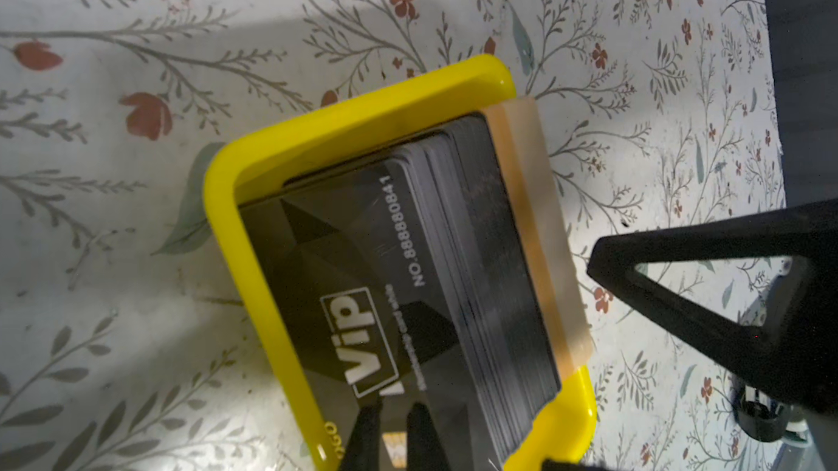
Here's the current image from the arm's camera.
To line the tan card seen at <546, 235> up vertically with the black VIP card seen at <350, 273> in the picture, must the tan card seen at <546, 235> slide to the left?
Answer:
yes
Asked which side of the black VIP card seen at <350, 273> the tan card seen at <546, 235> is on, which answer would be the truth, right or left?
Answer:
right
